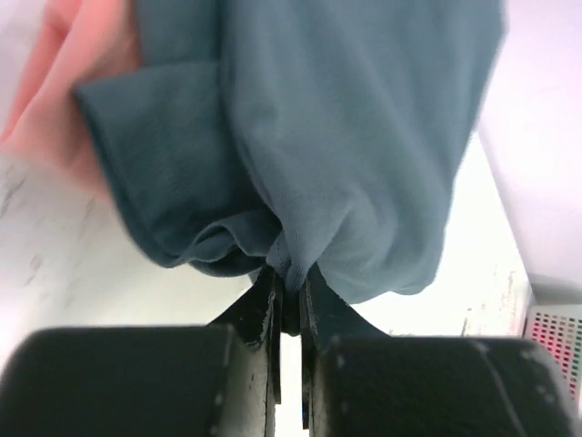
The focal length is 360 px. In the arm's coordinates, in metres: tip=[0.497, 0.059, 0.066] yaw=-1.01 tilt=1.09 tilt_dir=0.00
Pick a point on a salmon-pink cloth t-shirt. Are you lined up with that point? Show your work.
Salmon-pink cloth t-shirt: at (87, 40)
Going straight down, the gripper lands at: (222, 254)
Offset right in the image ≈ -0.067 m
Offset up in the image ≈ 0.082 m
Image right, in the arm's axes = (cos(yaw), sin(yaw)) = (cos(-1.01), sin(-1.01)) = (0.532, -0.847)
Image up, in the arm's axes = (-sin(yaw), cos(yaw)) = (0.847, 0.532)
Move = offset right × image right + offset up × image up = -0.067 × (0.532, -0.847) + 0.082 × (0.847, 0.532) = (0.034, 0.100) m
Goal = tip + move = (0.497, 0.059) + (0.034, 0.100) = (0.531, 0.159) m
Distance to move = √(0.034² + 0.100²) = 0.106 m
Lined up (within 0.02 m)? 0.106 ≥ 0.02, so no
